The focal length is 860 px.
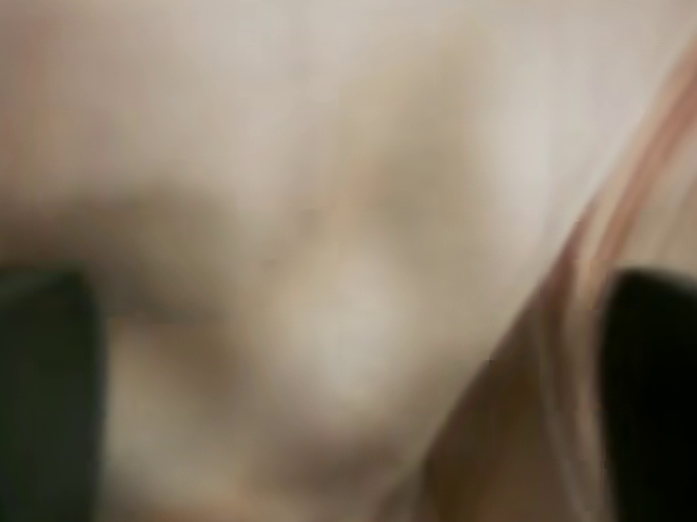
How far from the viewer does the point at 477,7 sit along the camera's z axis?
105 mm

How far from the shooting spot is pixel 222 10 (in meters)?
0.108

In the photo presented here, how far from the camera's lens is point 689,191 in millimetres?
110

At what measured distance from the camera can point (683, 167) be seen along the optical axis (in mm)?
110

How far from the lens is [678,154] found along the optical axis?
0.110 m
